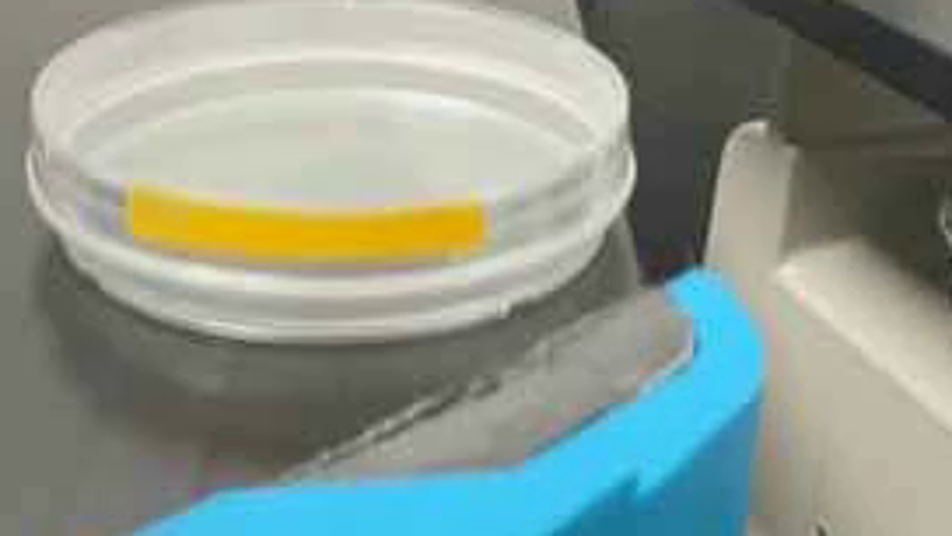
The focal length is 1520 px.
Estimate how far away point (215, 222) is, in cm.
20.6
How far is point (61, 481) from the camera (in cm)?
17.9
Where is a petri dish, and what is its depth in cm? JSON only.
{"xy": [271, 166], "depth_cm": 25.7}
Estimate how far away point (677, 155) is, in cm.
63.7
